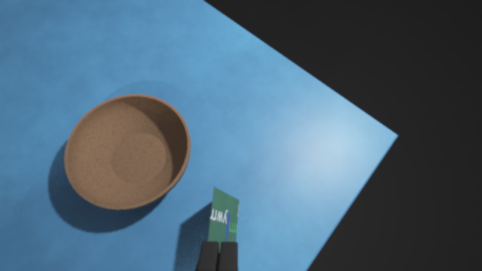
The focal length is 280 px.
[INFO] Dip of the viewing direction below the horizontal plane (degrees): 67 deg
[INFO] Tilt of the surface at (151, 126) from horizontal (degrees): 28 deg
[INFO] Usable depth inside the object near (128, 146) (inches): 1.3 inches
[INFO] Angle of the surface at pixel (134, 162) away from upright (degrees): 90 deg
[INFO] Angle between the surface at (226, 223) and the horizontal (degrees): 66 deg
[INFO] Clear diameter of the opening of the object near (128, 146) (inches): 4.5 inches
